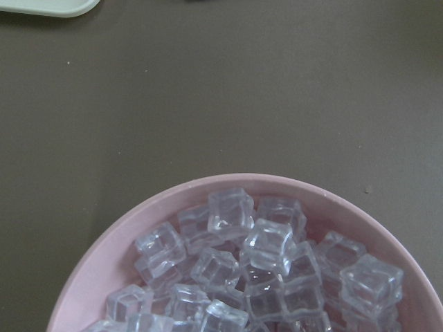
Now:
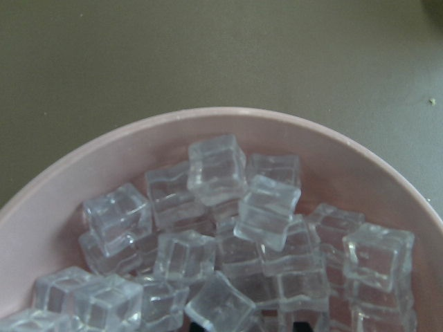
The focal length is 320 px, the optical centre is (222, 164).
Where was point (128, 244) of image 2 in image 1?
[169, 267]
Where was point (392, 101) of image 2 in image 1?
[427, 135]
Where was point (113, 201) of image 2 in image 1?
[157, 236]
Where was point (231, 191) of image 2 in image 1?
[241, 233]
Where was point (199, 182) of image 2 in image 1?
[216, 225]
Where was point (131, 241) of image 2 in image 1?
[172, 265]
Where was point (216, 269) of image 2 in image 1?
[235, 290]
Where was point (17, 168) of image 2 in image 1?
[99, 197]
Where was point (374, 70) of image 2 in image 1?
[409, 104]
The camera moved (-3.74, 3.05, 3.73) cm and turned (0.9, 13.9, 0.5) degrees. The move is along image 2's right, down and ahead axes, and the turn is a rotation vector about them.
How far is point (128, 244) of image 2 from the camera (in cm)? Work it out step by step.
In image 1: (169, 267)
Lens distortion: small
Without the rotation = (169, 267) rotated by (-0.9, -13.9, -0.5) degrees = (85, 281)
Parallax in x = 85 - 128 = -43 px
Pixels from centre = 85 - 222 = -137 px
Depth = (focal length × move right - pixels from centre × move ahead) / parallax = (320 × (-3.74) - (-137) × 3.73) / (-43) = (-1196.8 - (-511.01)) / (-43) = -685.79 / (-43) = 15.9 cm
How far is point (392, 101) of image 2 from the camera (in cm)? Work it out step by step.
In image 1: (427, 135)
Lens distortion: small
Without the rotation = (427, 135) rotated by (-0.9, -13.9, -0.5) degrees = (330, 142)
Parallax in x = 330 - 392 = -62 px
Pixels from centre = 330 - 222 = 108 px
Depth = (focal length × move right - pixels from centre × move ahead) / parallax = (320 × (-3.74) - 108 × 3.73) / (-62) = (-1196.8 - 402.84) / (-62) = -1599.64 / (-62) = 25.8 cm
